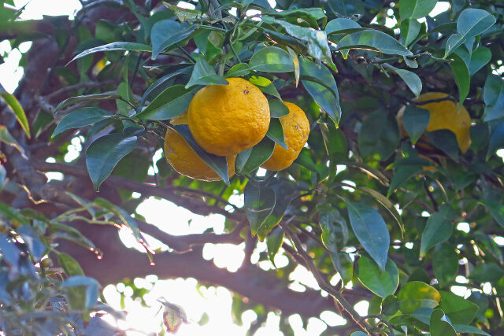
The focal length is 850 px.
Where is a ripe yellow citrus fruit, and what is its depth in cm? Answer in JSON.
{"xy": [228, 117], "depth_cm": 71.0}
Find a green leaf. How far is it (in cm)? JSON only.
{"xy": [115, 48], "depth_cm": 72.9}
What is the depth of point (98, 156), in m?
0.75
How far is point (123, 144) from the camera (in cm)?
75.2
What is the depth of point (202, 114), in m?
0.71
